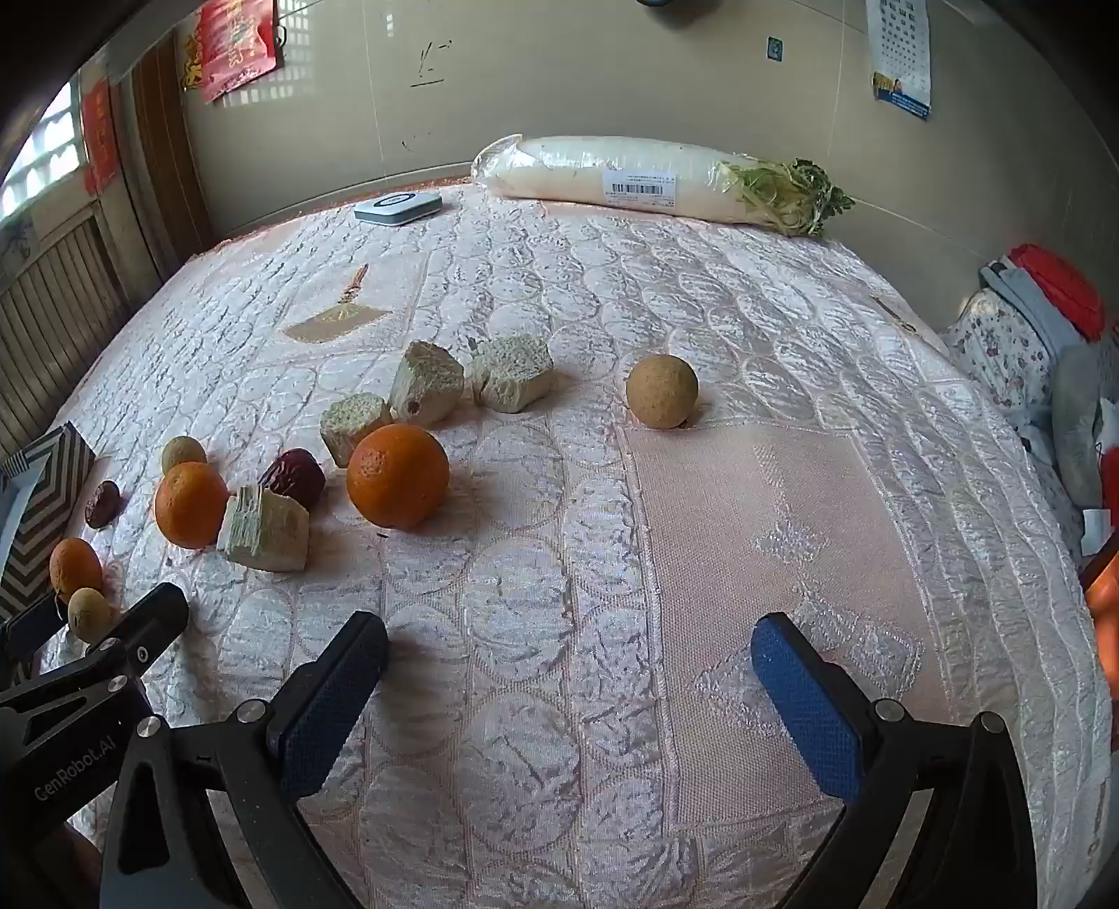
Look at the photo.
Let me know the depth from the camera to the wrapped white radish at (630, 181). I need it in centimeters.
That's 28 centimeters.
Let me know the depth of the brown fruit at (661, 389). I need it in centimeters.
That's 14 centimeters.
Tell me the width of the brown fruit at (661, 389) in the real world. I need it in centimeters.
About 3 centimeters.
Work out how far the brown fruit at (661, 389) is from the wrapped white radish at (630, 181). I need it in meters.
That's roughly 0.26 meters.
